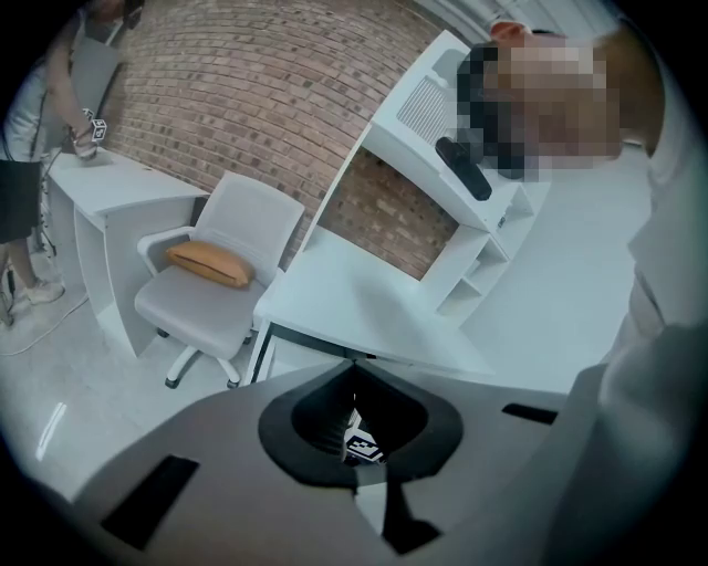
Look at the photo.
Out of the grey office chair located at (210, 299) and point (503, 286), which is closer in?
grey office chair located at (210, 299)
Depth reading at point (266, 359) (mm)? Just the number.
316
Depth reading at point (205, 327) (mm)? Just the number.
444
What distance separates point (335, 185) from point (503, 286) (mm)? Just the number.
1019
Depth to point (276, 257), please. Give it in mm. Just the number.
728
How much distance separates the camera from point (470, 250) (mm)? Just the number.
721
What's the camera-distance offset of point (401, 201) beyond point (335, 185) (mm)? Just the number.
331
Calculate the distance from point (401, 201) to the grey office chair located at (210, 299). Give it in mm. Just the number.
994
